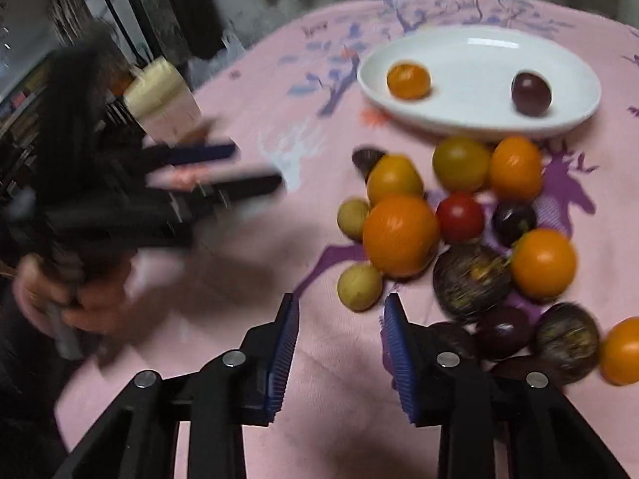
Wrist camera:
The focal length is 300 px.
> Quick one: is the pale yellow fruit located at 360,284 under 1.6 centimeters wide?
No
> Could you work out the distance between the white oval plate located at 472,65 and the red tomato located at 462,218? (Unit: cm) Round it.
25 centimeters
> Checking: how far is the pale yellow fruit located at 360,284 from my camera right now? (Unit: cm) Round it.
16 centimeters
